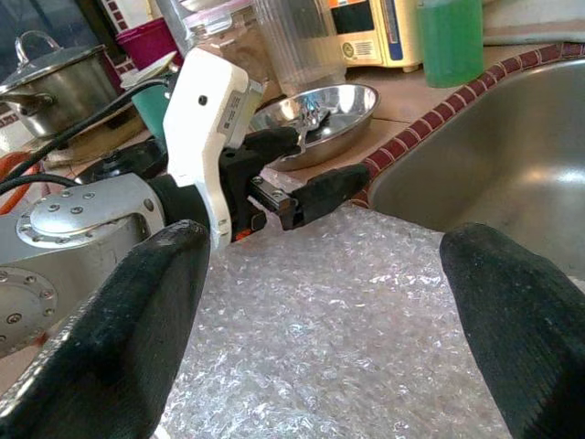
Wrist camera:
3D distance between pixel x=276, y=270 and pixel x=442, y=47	30 centimetres
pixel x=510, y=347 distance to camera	7 centimetres
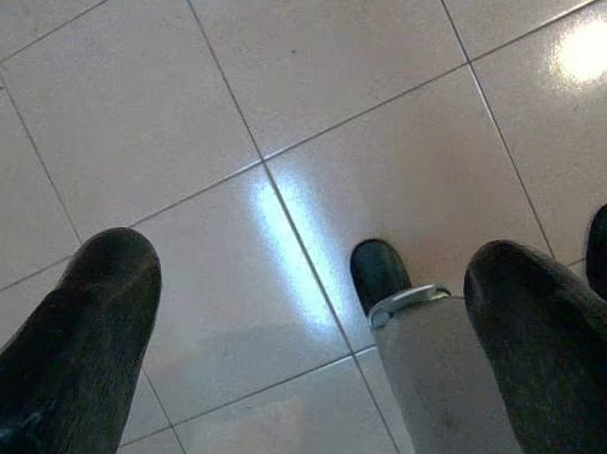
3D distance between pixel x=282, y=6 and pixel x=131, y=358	64 centimetres
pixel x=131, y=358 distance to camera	8 centimetres
